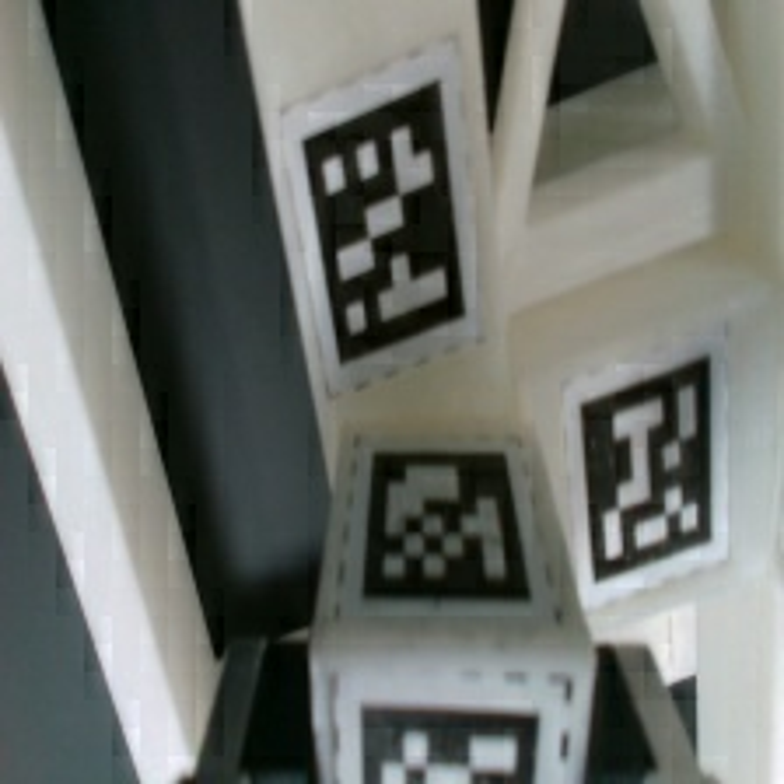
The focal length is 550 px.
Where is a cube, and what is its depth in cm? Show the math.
Position in the image: (449, 642)
Endpoints: (316, 610), (575, 610)
Span in the image = 575 - 316 = 259 px
Physical span ~ 2.9 cm
Distance from the camera = focal length * physical span / span in the image = 550 * 2.9 / 259 = 6.2 cm
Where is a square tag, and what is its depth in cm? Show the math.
Position in the image: (376, 166)
Endpoints: (298, 233), (467, 206)
Span in the image = sqrt((467 - 298)**2 + (233 - 206)**2) = 171 px
Physical span ~ 2.4 cm
Distance from the camera = focal length * physical span / span in the image = 550 * 2.4 / 171 = 7.7 cm
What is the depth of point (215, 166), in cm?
17.7
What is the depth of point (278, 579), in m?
0.214
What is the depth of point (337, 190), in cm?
7.8
